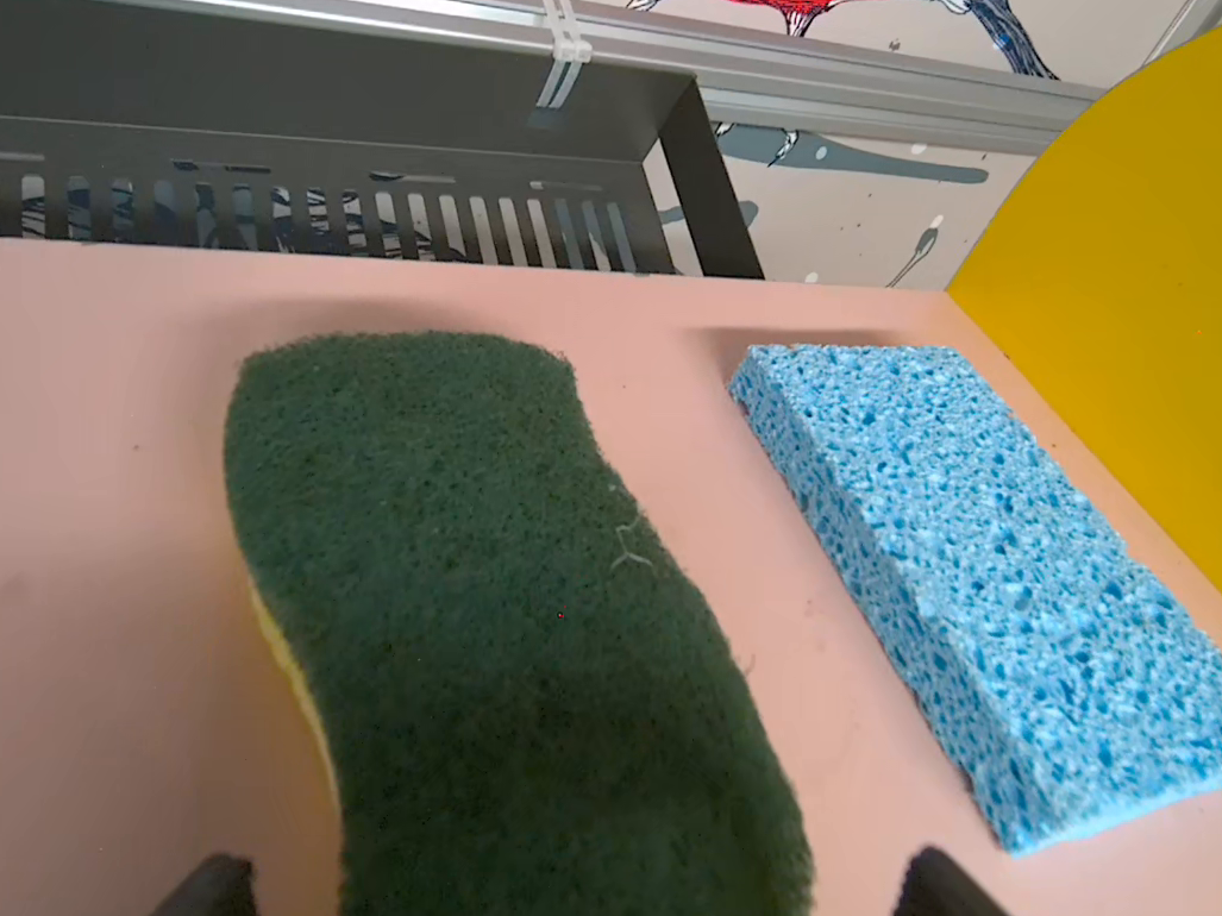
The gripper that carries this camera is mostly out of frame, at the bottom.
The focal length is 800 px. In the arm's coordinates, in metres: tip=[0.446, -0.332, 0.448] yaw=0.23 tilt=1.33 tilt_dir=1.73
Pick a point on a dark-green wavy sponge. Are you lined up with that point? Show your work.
Dark-green wavy sponge: pixel (495, 657)
Going straight down, the gripper lands at: (564, 890)
Gap right in the image ≈ -0.010 m
Gap up in the image ≈ 0.028 m
Image right, in the arm's axes = (cos(yaw), sin(yaw)) = (cos(0.23), sin(0.23)) = (0.974, 0.228)
Image up, in the arm's axes = (-sin(yaw), cos(yaw)) = (-0.228, 0.974)
Move = gap right × image right + gap up × image up = -0.010 × (0.974, 0.228) + 0.028 × (-0.228, 0.974) = (-0.016, 0.025) m
New position = tip + move = (0.446, -0.332) + (-0.016, 0.025) = (0.430, -0.307) m
Distance to move = √((-0.016)² + 0.025²) = 0.030 m
Lined up (within 0.02 m)? 0.030 ≥ 0.02, so no
